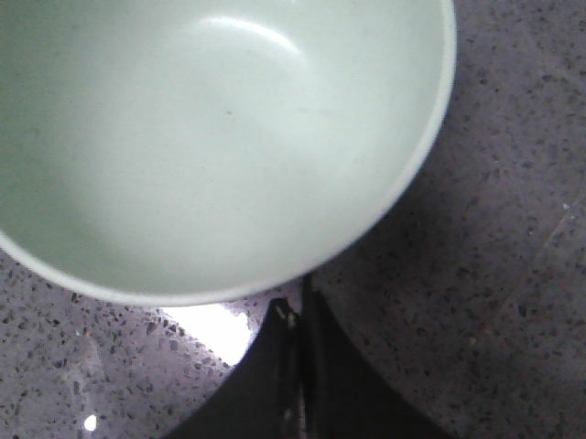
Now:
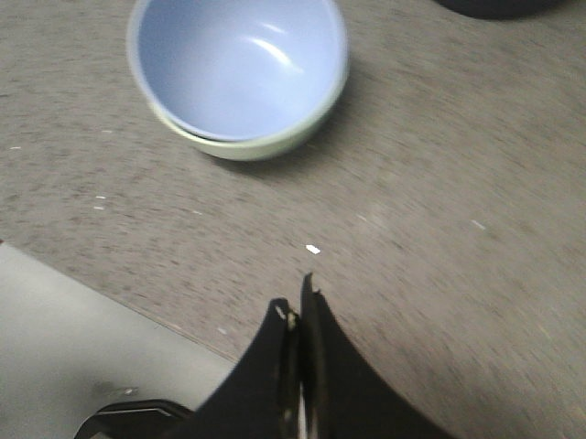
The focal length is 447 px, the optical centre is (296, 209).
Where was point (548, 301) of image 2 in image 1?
out of view
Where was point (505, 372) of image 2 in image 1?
out of view
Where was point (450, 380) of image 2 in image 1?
out of view
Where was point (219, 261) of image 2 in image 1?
out of view
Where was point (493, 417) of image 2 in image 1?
out of view
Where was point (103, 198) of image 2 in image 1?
out of view
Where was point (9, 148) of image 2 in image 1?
out of view
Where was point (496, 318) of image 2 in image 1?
out of view
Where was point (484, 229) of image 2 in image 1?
out of view
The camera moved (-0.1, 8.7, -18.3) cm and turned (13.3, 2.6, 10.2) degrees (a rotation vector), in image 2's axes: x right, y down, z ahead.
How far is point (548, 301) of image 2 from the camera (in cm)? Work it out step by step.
In image 1: out of view, so can't triangulate
Depth ~ 27.3 cm
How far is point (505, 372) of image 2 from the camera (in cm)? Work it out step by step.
In image 1: out of view, so can't triangulate
Depth ~ 25.8 cm
